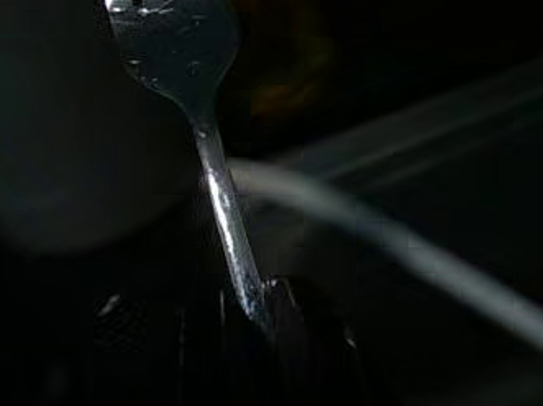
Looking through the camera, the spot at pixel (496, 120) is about 344 mm away.
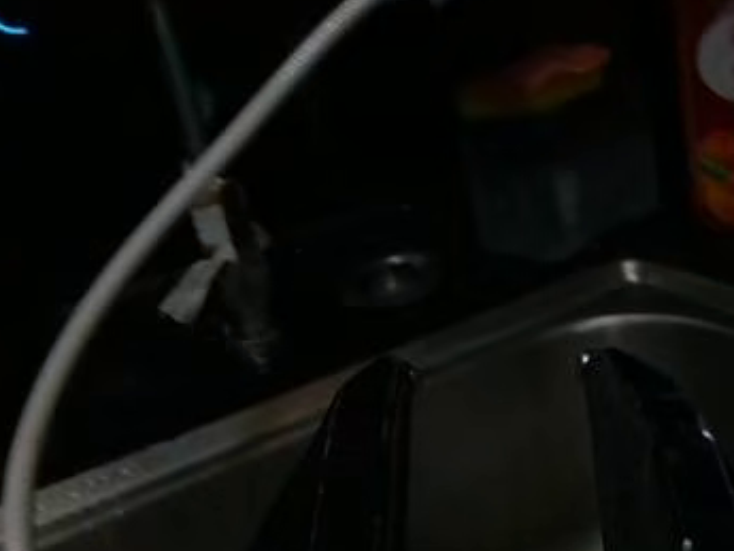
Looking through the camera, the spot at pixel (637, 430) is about 86 mm away.
